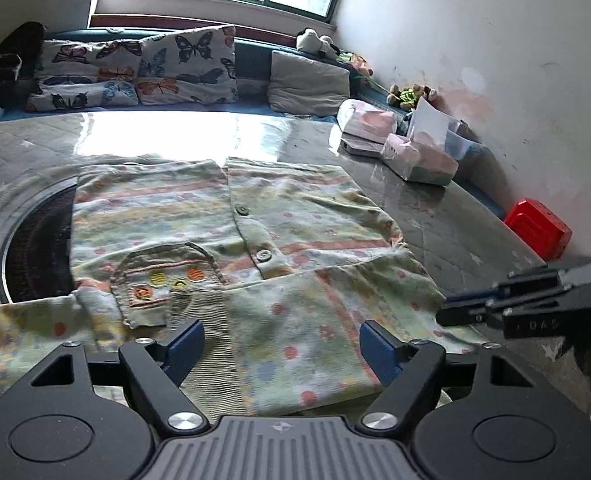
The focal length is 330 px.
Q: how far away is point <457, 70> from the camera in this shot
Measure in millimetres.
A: Around 1745mm.
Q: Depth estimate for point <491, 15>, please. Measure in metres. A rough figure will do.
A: It's 1.42m away.
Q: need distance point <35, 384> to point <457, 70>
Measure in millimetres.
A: About 2308mm apart.
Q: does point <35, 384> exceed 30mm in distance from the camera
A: yep
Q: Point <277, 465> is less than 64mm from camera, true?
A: yep
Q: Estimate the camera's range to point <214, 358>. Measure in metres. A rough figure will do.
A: Roughly 0.18m from the viewpoint.
